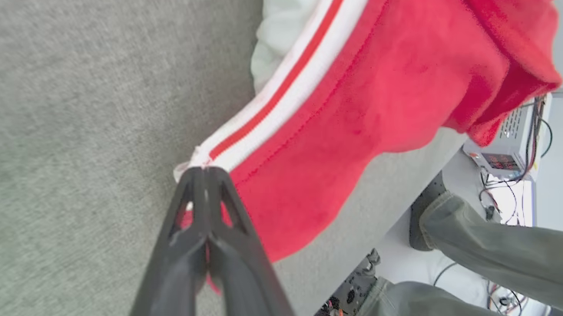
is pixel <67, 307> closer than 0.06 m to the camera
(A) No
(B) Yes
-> A
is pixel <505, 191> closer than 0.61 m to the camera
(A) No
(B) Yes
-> A
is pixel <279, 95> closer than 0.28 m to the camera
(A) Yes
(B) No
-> A
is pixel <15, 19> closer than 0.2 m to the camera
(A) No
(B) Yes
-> B
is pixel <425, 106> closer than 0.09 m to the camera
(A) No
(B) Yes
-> A
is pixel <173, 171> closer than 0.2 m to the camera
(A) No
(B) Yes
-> B
